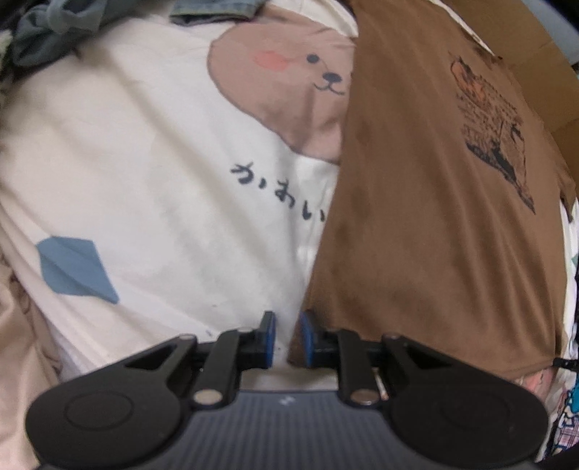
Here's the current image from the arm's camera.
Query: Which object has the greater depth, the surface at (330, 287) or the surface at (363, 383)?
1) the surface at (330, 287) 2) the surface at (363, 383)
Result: 1
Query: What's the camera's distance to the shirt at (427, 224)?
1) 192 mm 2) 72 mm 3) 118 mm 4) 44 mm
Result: 1
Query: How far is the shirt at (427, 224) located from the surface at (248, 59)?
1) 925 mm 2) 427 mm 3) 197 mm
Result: 3
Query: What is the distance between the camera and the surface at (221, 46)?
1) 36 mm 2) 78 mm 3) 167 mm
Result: 3
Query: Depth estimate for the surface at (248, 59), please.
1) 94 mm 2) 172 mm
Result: 2
